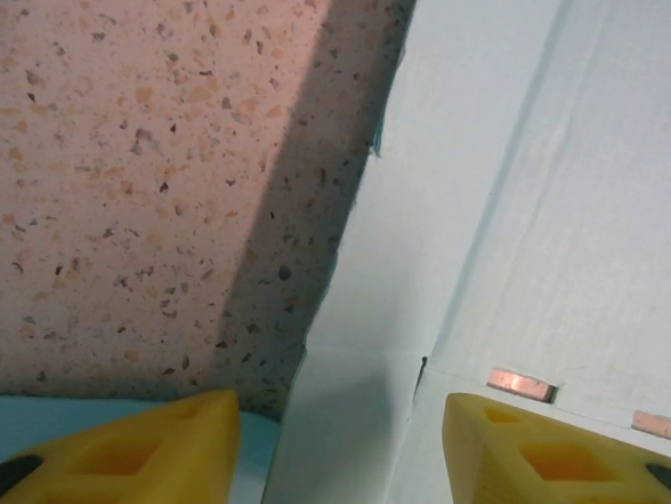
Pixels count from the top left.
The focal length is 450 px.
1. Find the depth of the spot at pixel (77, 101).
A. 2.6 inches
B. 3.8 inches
B. 3.8 inches
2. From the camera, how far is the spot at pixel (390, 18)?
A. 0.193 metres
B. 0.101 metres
B. 0.101 metres
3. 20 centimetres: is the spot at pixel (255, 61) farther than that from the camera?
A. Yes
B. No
B. No
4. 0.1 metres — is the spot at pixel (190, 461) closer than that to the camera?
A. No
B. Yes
B. Yes
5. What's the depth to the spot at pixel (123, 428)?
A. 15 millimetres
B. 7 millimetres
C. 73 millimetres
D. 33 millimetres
C. 73 millimetres
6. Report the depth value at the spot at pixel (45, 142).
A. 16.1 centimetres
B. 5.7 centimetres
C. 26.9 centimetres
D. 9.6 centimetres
D. 9.6 centimetres
